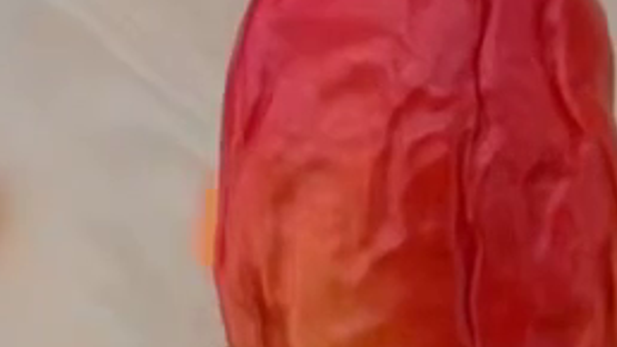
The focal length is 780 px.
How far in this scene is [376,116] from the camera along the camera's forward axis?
0.253ft

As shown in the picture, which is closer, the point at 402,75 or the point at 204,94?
the point at 402,75

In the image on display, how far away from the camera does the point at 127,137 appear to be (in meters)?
0.26

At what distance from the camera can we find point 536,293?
2.93 inches

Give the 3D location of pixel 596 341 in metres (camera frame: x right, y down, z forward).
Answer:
(0.029, 0.017, 0.075)

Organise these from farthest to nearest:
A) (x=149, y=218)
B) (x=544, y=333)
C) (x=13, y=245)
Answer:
(x=13, y=245) → (x=149, y=218) → (x=544, y=333)

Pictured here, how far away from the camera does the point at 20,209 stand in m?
0.28

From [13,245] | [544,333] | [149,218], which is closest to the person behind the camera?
[544,333]

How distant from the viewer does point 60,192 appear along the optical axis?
270 millimetres

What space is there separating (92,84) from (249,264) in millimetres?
215

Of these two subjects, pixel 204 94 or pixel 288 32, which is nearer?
pixel 288 32

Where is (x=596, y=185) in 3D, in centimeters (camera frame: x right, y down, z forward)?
(2.9, 0.1, 7.6)

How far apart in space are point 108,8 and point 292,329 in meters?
0.24

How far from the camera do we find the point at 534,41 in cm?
7.7

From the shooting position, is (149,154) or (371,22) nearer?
(371,22)

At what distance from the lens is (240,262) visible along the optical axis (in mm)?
84

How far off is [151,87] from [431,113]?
7.93 inches

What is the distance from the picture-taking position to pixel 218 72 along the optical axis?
25.1cm

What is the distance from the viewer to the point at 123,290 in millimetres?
240

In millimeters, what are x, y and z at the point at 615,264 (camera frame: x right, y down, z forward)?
(31, 9, 76)

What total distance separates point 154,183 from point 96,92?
0.05 metres
